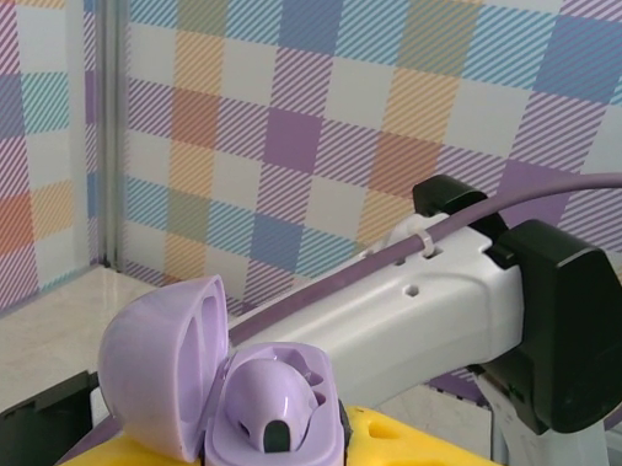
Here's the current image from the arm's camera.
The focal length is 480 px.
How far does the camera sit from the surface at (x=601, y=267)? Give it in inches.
7.6 in
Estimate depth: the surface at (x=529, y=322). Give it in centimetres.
20.9 cm
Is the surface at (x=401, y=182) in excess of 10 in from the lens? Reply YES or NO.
YES
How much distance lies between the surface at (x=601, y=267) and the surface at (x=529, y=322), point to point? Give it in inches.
1.4 in
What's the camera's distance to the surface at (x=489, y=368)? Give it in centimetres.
25.8 cm
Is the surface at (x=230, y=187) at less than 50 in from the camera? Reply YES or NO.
YES
